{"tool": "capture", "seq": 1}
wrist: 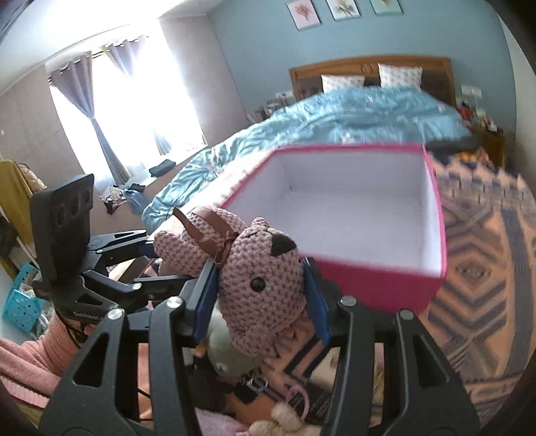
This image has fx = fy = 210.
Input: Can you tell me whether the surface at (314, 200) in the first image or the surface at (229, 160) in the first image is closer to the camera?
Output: The surface at (314, 200) in the first image
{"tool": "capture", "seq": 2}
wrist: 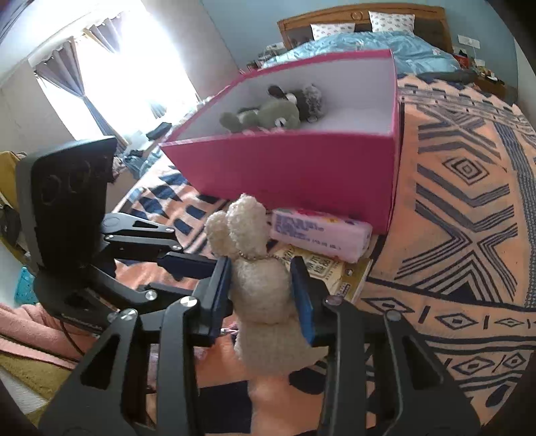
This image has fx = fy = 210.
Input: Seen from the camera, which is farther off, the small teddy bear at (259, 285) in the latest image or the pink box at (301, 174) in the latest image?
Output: The pink box
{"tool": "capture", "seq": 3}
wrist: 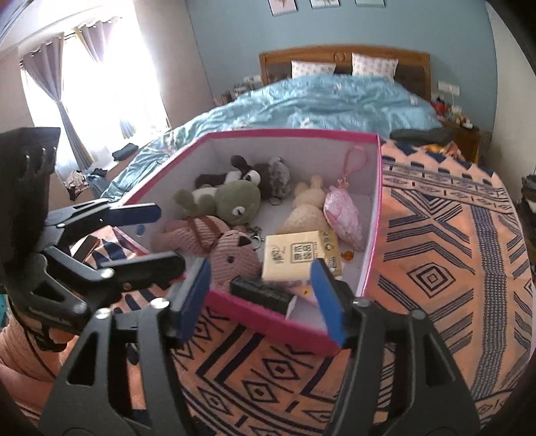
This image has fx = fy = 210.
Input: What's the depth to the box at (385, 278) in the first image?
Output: 14.5 centimetres
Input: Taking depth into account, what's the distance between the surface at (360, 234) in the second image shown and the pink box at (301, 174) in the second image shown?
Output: 6.5 centimetres
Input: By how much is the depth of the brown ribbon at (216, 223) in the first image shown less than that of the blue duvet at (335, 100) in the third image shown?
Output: 80.3 centimetres
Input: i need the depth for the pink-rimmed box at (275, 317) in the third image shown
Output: 10.1 centimetres
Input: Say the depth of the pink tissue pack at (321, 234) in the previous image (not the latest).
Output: 13.7 centimetres
